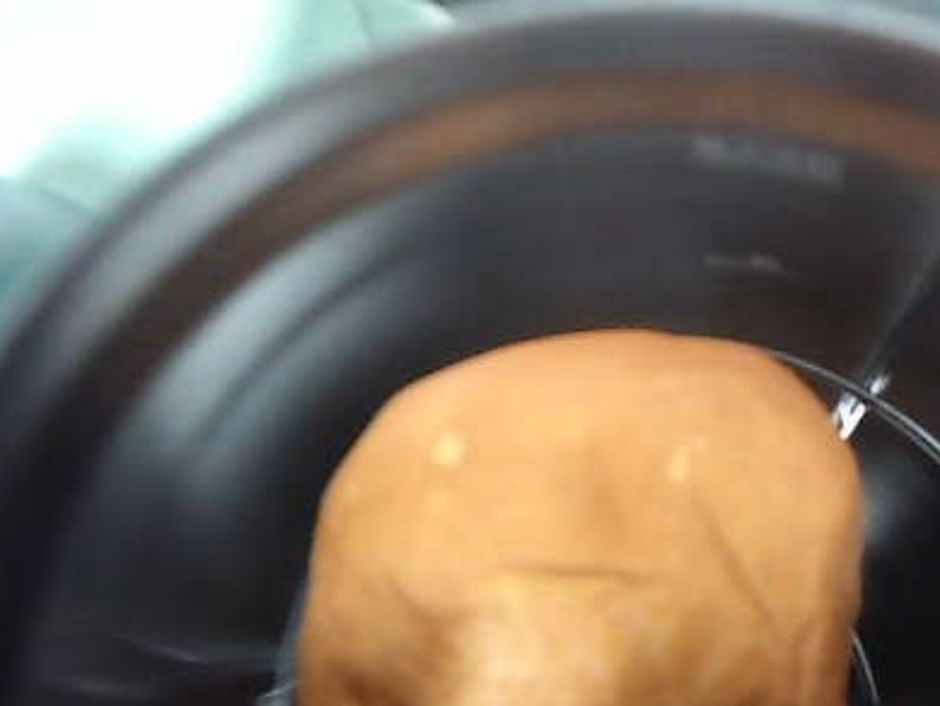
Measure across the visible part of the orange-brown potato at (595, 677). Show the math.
True size ≈ 4.2 cm
Endpoints: (297, 674), (848, 681)
Apparent size = sqrt((848 - 297)^2 + (681 - 674)^2) = 551 px
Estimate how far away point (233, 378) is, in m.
0.12
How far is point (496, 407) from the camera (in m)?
0.08
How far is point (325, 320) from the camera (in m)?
0.12
